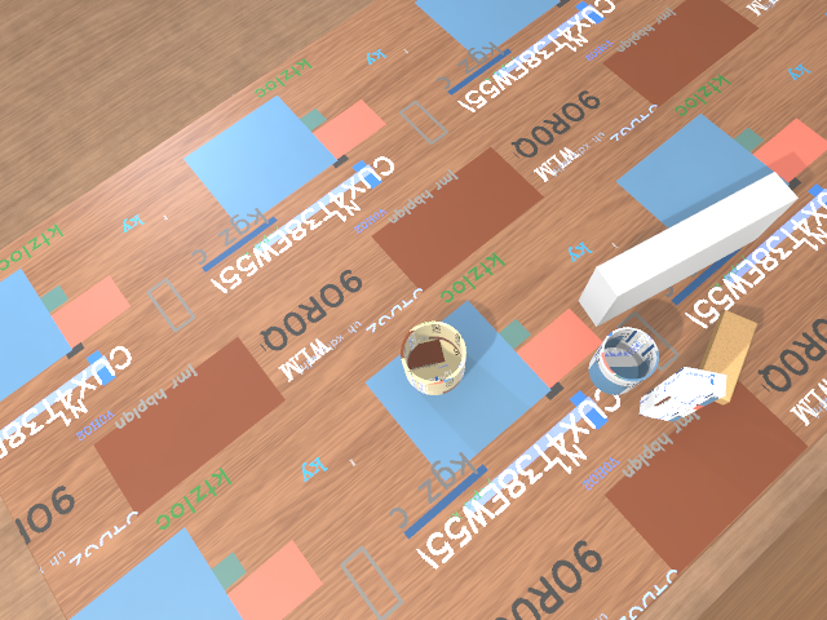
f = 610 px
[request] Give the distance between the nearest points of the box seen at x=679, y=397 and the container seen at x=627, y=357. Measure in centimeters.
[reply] 0.8
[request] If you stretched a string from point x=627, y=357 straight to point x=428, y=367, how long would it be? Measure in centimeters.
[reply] 15.5
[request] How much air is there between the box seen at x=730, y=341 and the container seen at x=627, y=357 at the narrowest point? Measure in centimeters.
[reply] 4.0
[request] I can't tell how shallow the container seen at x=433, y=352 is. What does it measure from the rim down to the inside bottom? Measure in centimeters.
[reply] 3.6
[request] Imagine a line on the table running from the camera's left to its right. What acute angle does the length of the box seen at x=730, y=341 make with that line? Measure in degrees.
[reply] 63
